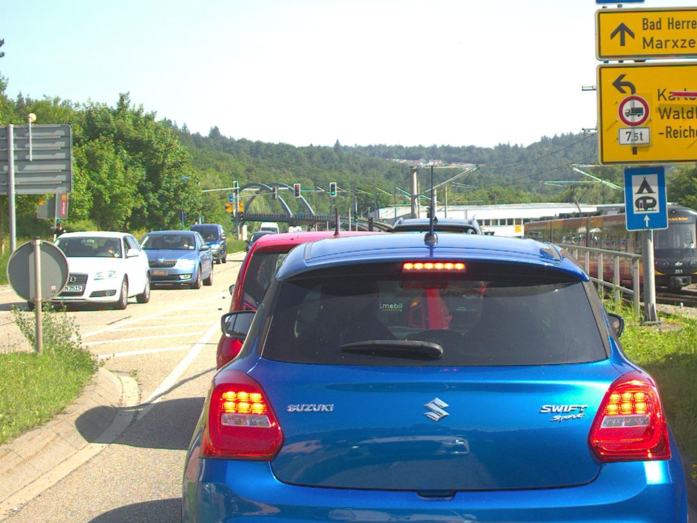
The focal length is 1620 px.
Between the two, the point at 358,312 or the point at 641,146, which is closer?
the point at 358,312

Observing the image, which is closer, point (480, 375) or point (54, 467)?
point (480, 375)

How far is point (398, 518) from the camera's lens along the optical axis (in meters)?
5.21

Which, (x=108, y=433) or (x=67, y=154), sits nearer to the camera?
(x=108, y=433)

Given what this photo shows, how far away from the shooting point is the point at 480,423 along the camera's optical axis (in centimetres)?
527

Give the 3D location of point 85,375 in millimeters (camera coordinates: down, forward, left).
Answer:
(976, 14049, 2276)

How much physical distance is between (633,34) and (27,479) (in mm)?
11675

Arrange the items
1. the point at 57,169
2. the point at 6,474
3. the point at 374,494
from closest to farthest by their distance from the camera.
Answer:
the point at 374,494
the point at 6,474
the point at 57,169

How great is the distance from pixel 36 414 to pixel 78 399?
1.08m

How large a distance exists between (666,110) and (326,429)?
14.5 m

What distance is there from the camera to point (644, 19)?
62.6 ft

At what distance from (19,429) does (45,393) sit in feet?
5.62

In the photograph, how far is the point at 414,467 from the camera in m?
5.23

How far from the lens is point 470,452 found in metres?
5.22

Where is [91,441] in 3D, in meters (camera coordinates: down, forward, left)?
(1.23, 11.23, 1.77)

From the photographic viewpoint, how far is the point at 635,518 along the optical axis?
5277 millimetres

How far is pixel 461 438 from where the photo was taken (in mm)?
5210

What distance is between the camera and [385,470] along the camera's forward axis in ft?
17.2

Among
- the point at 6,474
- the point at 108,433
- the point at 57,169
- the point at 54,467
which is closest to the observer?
the point at 6,474

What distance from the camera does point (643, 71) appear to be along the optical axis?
19.1 meters

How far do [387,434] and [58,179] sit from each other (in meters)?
56.3

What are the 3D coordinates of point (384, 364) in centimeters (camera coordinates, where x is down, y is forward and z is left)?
(35, 550, -12)

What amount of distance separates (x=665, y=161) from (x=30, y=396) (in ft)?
31.1
